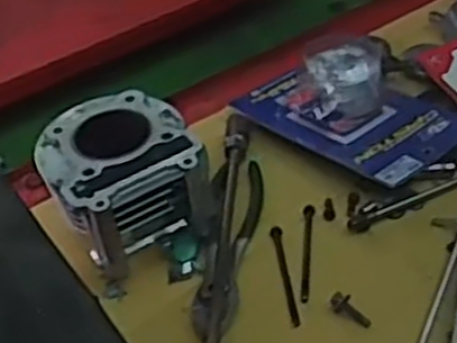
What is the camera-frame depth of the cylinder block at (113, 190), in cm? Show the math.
Edges: (84, 101), (190, 274)
Real size parallel to the image plane ≈ 16.3 cm
Size in the image = √((190 − 84)² + (274 − 101)²) = 203 px
Focal length ≈ 860 px
Depth = focal length × real size ÷ size in the image = 860 × 16.3 ÷ 203 = 69.1 cm
